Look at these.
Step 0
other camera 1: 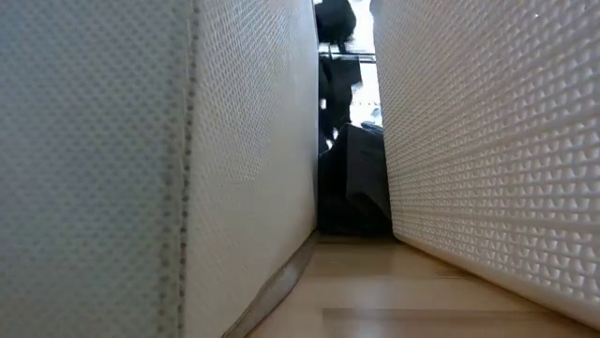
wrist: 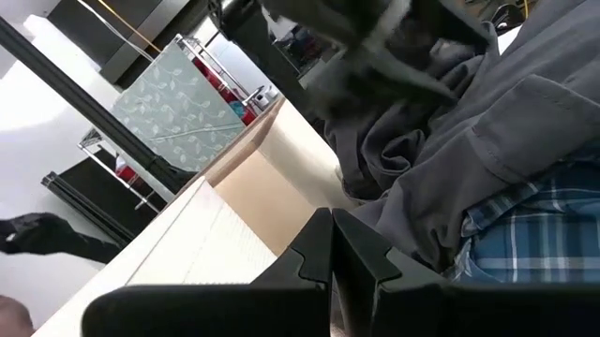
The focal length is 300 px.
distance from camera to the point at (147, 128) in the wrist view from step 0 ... 263 centimetres
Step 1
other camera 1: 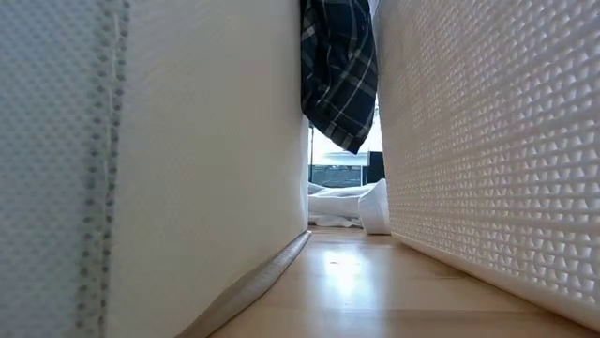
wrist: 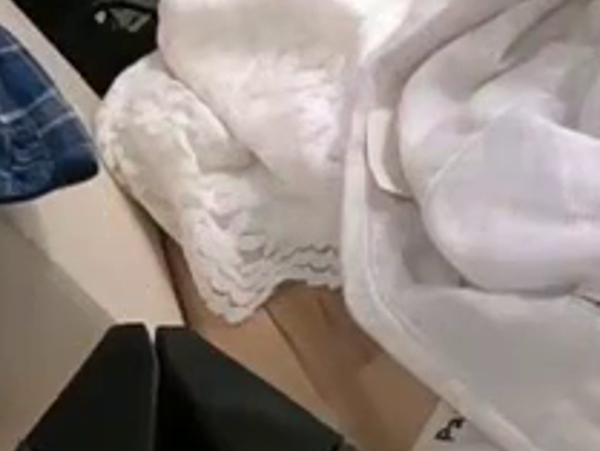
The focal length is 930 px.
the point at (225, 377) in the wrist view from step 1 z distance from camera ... 9 centimetres
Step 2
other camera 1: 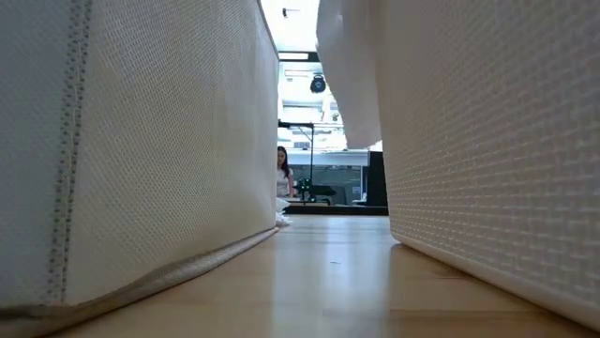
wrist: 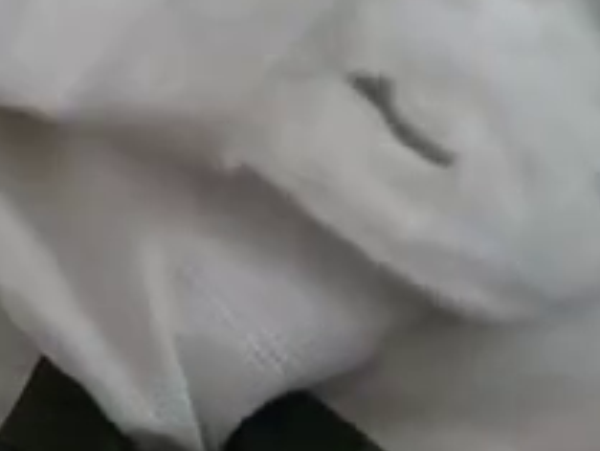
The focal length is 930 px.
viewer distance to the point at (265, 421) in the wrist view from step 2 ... 8 centimetres
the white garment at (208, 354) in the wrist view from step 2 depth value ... 8 centimetres
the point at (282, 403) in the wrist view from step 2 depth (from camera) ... 8 centimetres
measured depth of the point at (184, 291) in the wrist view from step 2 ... 9 centimetres
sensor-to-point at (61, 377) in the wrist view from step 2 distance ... 8 centimetres
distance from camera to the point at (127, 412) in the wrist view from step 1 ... 8 centimetres
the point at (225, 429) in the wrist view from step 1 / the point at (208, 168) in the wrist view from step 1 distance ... 37 centimetres
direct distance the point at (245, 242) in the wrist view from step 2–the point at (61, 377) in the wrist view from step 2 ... 2 centimetres
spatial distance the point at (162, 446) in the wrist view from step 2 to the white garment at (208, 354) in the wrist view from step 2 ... 1 centimetre
